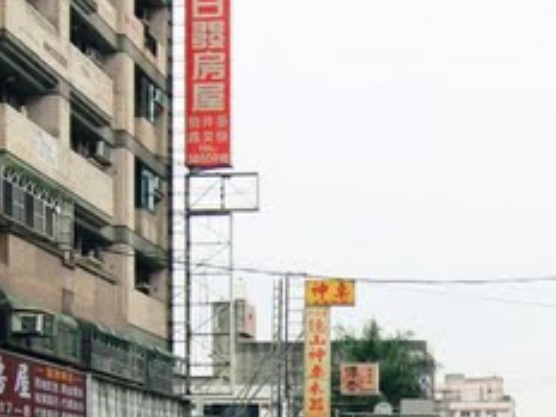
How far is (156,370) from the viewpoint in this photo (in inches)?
1866

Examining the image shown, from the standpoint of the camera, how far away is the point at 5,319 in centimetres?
3440

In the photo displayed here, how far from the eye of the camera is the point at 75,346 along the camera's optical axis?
39.0 meters

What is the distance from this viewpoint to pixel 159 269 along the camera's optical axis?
49510mm

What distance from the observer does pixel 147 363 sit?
46262 mm

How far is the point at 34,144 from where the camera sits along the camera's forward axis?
36.4 meters

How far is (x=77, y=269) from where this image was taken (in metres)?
40.6

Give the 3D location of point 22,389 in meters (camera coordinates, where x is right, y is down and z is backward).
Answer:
(-5.29, 3.83, -34.34)

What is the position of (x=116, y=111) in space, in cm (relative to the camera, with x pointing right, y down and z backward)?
(-434, -266, -4434)

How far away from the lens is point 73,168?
39.6m

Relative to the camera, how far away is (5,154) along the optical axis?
34289 mm

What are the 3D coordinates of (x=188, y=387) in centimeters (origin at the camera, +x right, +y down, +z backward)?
(-275, 567, -5083)
